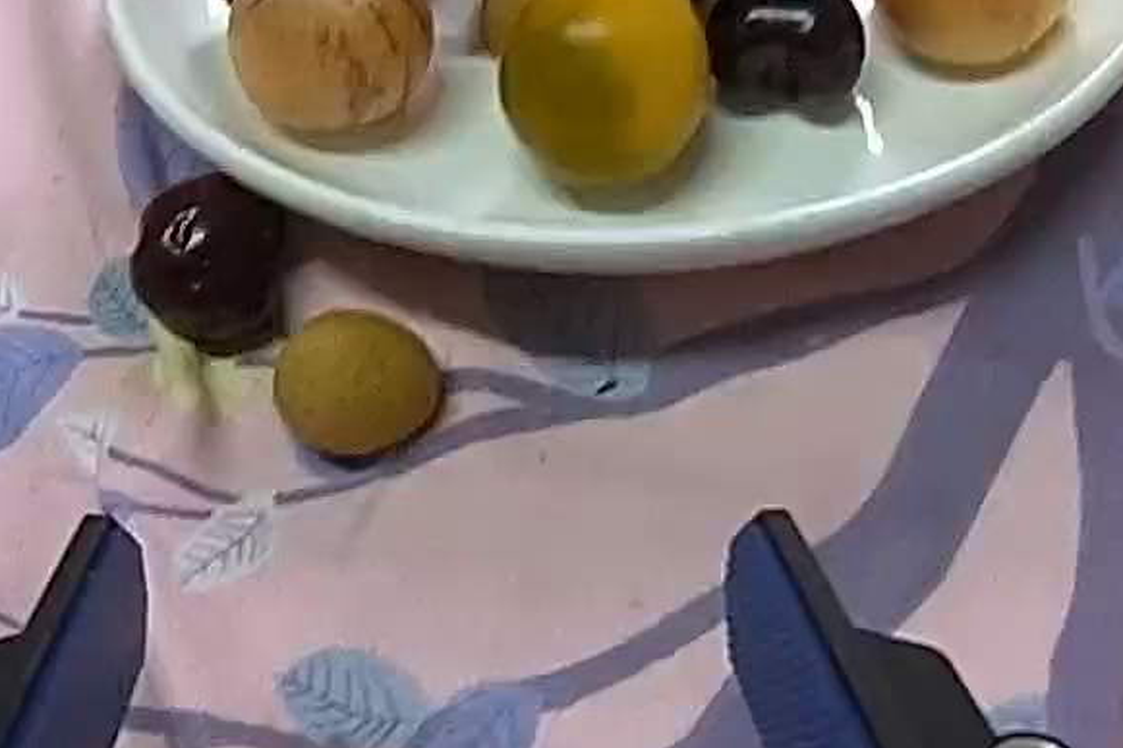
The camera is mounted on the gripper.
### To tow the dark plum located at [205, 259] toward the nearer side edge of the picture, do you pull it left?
yes

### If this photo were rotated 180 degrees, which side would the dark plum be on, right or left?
right

